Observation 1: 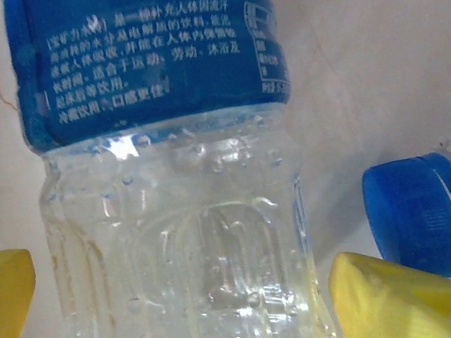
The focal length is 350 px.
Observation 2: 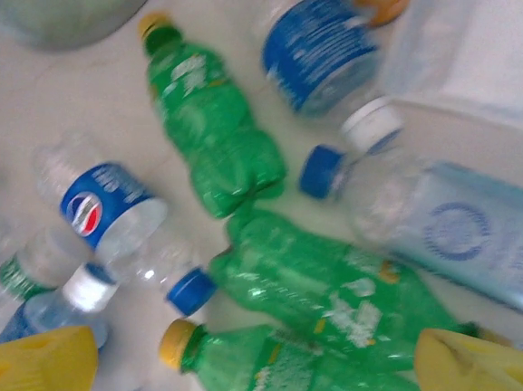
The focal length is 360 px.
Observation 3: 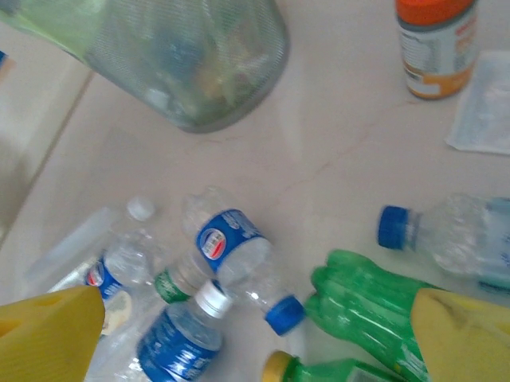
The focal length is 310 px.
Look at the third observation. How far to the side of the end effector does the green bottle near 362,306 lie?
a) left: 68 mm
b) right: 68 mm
b
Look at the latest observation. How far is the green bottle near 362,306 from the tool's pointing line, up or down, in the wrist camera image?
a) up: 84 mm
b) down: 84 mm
b
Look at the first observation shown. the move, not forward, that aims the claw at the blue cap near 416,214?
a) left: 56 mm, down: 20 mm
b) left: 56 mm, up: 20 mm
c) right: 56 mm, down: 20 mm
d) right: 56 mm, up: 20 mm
d
